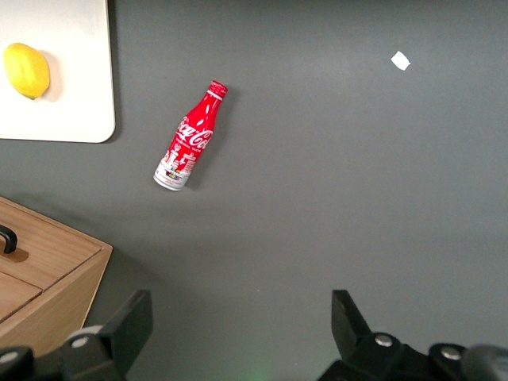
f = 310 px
The span of the bottle at (194,131) along its longest direction is 18.4 centimetres.
A grasp on the bottle at (194,131) requires a jaw opening of about 5.1 centimetres.
